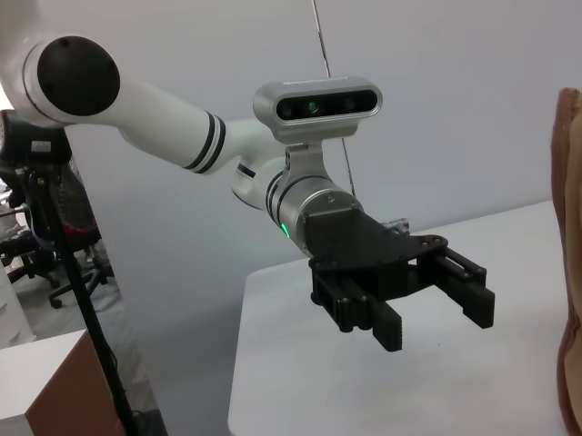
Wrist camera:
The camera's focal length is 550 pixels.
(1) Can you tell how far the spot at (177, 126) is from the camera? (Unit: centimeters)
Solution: 50.1 cm
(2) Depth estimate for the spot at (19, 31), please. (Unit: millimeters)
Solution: 436 mm
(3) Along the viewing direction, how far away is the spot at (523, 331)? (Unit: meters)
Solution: 0.550 m
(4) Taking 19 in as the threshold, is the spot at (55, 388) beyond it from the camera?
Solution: yep
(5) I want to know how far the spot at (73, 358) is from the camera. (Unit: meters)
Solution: 1.210 m
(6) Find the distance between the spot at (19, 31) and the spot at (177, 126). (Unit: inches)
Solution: 5.6 in
